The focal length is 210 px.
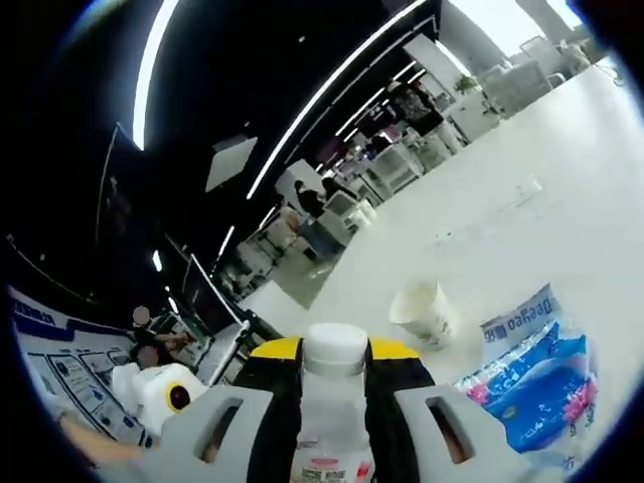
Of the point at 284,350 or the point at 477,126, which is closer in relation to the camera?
the point at 284,350

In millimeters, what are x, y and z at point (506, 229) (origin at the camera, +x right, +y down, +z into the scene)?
(303, -27, 277)

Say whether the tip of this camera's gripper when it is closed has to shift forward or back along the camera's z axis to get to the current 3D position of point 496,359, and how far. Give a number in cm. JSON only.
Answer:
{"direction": "forward", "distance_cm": 2.2}

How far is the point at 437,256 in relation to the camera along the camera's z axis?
0.403 metres

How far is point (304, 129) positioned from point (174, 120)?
378.4 centimetres

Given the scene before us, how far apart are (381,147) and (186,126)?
2536mm

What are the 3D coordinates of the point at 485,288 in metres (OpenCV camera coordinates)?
(0.220, 0.061, 0.244)

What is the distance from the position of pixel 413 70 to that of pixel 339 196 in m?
4.293

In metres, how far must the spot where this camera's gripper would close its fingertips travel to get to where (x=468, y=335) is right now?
0.194

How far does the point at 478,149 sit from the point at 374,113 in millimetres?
2717

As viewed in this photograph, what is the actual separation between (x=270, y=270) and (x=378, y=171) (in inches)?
151.87

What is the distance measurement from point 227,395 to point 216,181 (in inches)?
145.14

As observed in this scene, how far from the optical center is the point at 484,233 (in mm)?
322

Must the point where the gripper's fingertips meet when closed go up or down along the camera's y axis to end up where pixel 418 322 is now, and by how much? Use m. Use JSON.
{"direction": "down", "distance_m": 0.030}

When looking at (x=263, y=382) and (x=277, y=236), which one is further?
(x=277, y=236)

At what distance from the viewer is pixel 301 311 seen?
6.942 ft

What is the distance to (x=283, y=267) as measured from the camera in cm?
532.3

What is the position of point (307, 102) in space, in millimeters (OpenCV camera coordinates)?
(-475, -2742, 3377)

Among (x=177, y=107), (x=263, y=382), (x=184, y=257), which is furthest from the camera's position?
(x=177, y=107)

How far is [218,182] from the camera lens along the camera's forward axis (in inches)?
121.98

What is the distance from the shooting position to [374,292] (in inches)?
19.24

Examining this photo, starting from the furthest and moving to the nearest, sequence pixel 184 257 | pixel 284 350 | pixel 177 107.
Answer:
pixel 177 107 → pixel 184 257 → pixel 284 350

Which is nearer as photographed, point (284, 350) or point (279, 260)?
point (284, 350)

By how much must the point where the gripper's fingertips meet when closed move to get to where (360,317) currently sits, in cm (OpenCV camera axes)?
(5.2, 10.3, 32.1)

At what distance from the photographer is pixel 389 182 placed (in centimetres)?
269.8

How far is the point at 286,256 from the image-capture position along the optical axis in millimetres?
5337

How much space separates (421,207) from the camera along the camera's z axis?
657mm
